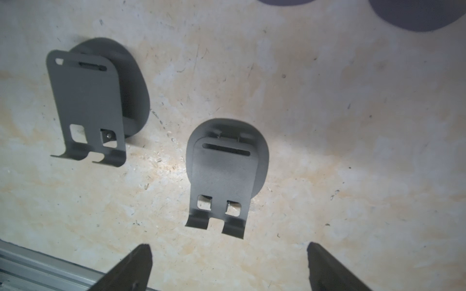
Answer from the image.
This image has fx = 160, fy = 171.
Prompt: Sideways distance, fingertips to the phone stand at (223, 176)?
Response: left 0.7 cm

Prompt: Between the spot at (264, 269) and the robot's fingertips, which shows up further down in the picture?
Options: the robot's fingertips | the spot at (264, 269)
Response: the spot at (264, 269)

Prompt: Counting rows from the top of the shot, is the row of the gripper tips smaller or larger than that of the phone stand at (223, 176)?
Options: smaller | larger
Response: larger

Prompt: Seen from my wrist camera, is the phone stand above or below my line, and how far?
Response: up 0.4 cm

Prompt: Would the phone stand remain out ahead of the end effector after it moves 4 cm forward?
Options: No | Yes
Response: Yes

